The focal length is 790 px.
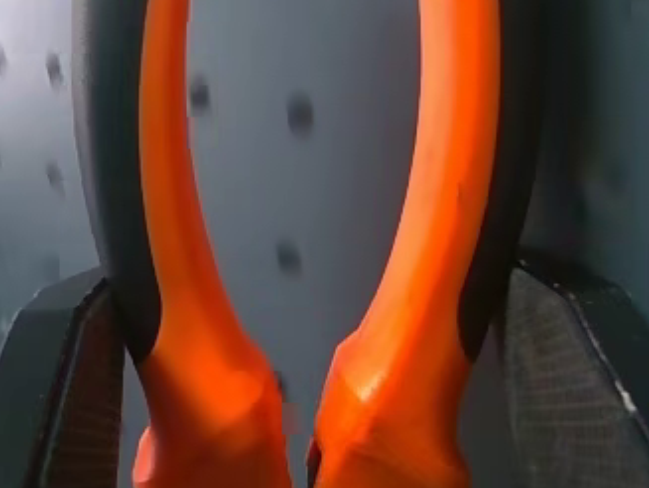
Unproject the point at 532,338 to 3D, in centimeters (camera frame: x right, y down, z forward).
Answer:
(2.2, 1.0, 8.7)

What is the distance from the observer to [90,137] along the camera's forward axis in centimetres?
7.7

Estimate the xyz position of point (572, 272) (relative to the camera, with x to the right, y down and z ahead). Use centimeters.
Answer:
(2.7, 0.3, 8.8)

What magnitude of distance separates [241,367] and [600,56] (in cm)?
5.4

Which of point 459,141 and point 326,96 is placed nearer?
point 459,141

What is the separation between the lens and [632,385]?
7.1 cm

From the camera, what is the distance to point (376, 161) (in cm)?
11.6

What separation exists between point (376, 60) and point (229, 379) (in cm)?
5.3

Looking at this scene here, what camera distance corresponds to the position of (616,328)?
0.258 ft

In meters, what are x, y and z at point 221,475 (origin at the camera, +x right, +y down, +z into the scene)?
(-0.012, 0.026, 0.087)

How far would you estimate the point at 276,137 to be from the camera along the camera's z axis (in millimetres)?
128

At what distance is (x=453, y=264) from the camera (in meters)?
0.08

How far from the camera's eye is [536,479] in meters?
0.09

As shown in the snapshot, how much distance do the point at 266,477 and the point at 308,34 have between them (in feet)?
0.22

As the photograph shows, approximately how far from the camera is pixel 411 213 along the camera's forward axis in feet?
0.28

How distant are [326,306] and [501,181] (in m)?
0.05

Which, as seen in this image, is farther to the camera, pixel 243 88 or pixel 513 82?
pixel 243 88

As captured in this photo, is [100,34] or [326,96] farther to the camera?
[326,96]

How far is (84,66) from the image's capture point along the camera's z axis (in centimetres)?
7.5

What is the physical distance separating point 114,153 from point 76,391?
0.077 ft
